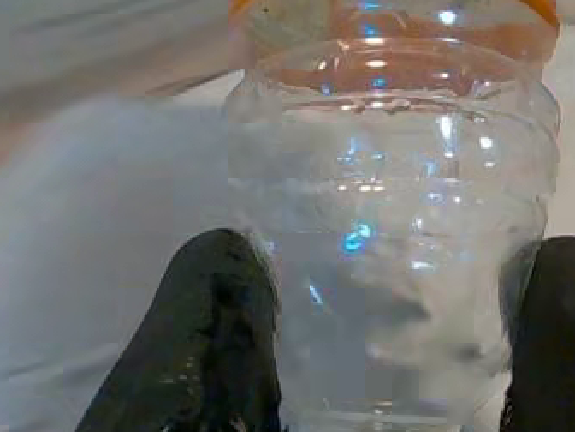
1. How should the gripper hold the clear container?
Gently, so its thin sides don't get crushed.
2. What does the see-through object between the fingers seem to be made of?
Clear plastic.
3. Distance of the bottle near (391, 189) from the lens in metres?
0.086 metres
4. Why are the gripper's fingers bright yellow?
They aren't yellow; they're black.
